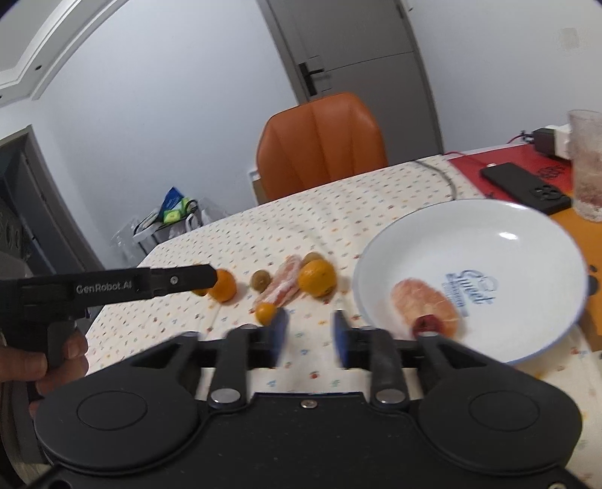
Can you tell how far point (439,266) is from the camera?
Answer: 10.1 in
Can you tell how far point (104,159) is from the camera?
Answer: 74.9 in
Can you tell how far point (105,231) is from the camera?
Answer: 90.6 in
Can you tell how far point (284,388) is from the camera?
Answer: 8.3 in
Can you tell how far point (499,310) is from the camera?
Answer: 7.4 in
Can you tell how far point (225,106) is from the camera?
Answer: 67.2 in
